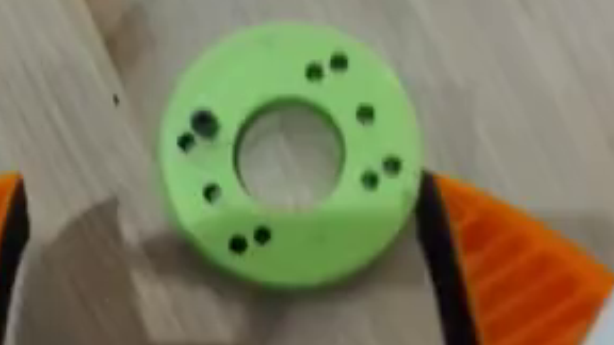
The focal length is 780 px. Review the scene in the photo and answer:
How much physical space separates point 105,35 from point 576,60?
0.558ft

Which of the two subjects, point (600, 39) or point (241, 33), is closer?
point (241, 33)

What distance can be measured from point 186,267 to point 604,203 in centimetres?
14.9

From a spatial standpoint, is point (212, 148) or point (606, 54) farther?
point (606, 54)

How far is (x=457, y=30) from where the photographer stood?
0.955 feet

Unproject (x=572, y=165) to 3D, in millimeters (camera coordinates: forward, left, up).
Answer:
(288, -93, 2)

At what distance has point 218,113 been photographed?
0.263 m

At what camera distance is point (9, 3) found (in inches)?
11.05

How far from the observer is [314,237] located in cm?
25.9

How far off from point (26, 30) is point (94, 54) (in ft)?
0.089

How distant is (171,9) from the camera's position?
0.934 ft

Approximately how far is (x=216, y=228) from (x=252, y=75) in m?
0.054

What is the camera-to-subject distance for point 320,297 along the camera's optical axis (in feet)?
0.904

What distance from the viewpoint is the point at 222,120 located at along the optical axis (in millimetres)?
262

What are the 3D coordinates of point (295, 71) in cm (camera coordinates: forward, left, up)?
(26.6, 0.5, 3.4)

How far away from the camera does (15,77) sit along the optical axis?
278 mm

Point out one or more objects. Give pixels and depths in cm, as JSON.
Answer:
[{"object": "green disc", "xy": [291, 152], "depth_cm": 27.5}]
